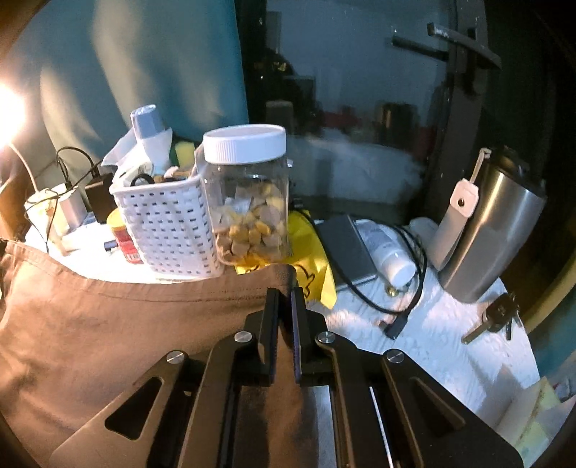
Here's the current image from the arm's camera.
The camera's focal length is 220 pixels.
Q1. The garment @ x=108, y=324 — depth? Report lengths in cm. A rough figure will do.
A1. 14

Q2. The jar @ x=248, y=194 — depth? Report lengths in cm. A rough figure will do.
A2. 16

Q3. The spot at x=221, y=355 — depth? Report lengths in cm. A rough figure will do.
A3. 6

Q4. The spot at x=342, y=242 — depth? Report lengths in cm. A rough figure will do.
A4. 24

